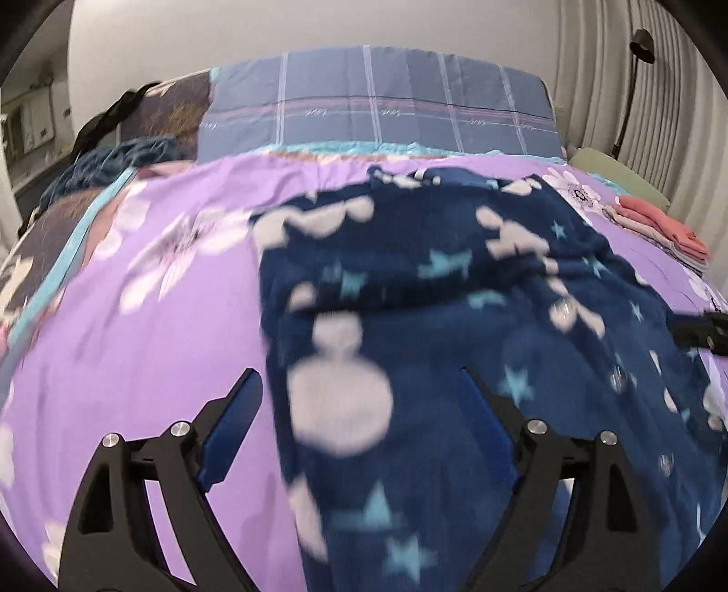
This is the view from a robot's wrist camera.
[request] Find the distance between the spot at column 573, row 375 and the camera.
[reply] 15 cm
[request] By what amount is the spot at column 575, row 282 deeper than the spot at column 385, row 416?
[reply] 9 cm
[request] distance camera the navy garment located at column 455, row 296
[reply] 21 cm
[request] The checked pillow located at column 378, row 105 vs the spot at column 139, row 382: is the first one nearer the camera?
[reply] no
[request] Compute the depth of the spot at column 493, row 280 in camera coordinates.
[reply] 22 cm
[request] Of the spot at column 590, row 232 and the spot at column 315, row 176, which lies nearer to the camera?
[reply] the spot at column 590, row 232
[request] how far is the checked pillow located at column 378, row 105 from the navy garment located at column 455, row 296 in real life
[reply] 87 cm
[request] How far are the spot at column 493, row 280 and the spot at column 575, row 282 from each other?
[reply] 11 cm
